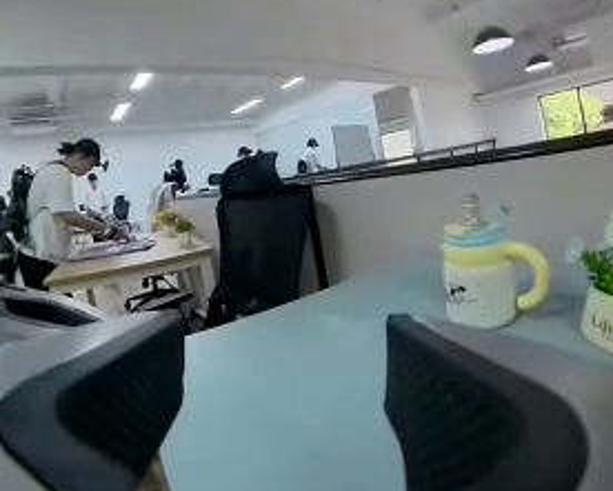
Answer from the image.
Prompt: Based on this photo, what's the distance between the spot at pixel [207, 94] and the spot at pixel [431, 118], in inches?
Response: 145.3 in

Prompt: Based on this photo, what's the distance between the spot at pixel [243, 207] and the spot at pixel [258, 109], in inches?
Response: 164.6 in

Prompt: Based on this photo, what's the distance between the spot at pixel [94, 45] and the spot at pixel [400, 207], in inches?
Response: 102.2 in

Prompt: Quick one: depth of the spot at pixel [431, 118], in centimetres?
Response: 509.9 cm

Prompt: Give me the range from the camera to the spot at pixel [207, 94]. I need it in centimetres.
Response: 473.9 cm

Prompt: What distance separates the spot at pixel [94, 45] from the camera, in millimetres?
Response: 2010 mm

